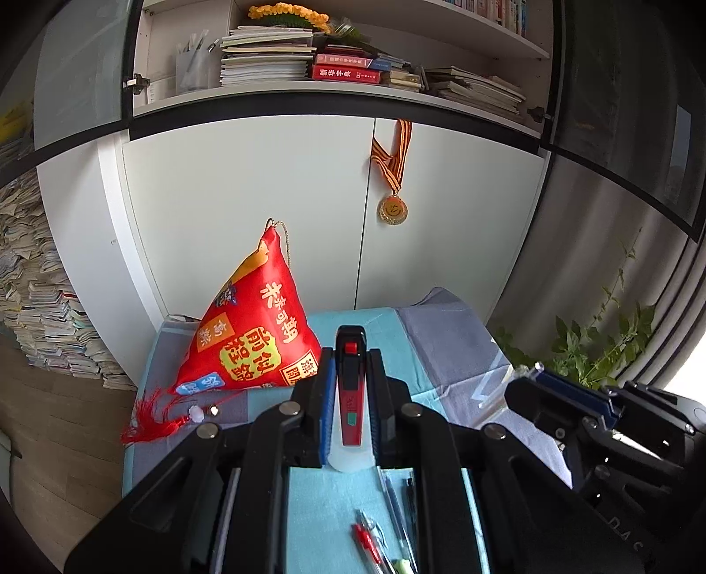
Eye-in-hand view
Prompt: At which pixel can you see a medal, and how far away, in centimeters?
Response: (393,210), 56 centimeters

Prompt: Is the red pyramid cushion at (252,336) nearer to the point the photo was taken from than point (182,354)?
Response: Yes

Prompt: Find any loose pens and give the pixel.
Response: (398,517)

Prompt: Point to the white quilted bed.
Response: Can't see any white quilted bed

